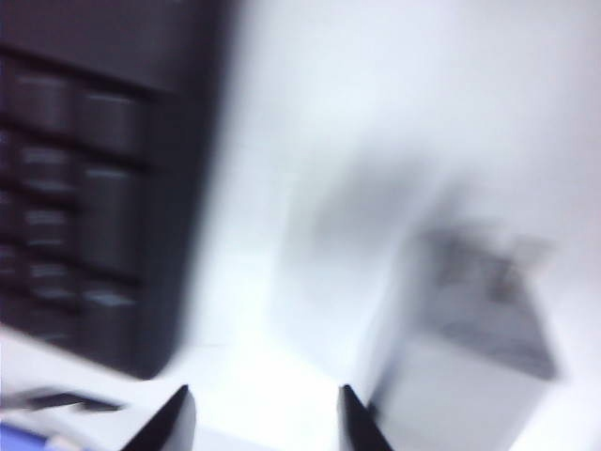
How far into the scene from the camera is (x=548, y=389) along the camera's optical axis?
133mm

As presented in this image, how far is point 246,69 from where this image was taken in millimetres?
113

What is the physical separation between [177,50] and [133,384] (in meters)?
0.145

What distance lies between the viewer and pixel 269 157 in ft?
0.400

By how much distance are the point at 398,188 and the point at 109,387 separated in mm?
157

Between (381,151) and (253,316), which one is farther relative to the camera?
(253,316)

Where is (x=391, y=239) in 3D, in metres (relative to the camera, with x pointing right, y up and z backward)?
(0.025, -0.004, -0.123)

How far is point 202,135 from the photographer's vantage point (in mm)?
110

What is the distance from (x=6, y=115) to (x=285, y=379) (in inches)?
4.82

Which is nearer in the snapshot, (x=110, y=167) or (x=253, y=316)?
(x=110, y=167)

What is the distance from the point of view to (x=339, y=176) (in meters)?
0.119

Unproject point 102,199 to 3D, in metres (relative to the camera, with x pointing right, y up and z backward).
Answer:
(-0.057, 0.007, -0.120)

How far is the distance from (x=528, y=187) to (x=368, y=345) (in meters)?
0.070

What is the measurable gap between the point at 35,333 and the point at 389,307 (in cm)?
12.6

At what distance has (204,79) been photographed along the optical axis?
10.3 centimetres

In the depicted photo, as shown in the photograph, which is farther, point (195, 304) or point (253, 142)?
point (195, 304)

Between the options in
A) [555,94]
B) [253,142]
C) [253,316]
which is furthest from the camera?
[253,316]

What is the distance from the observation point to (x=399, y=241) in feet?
0.403

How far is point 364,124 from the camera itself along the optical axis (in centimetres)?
11.1

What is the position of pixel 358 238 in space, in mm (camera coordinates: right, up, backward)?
(15, -4, -126)

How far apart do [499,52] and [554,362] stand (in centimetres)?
9.1

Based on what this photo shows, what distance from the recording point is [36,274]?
5.51 inches

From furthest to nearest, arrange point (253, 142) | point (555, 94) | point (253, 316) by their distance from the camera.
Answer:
point (253, 316) > point (253, 142) > point (555, 94)
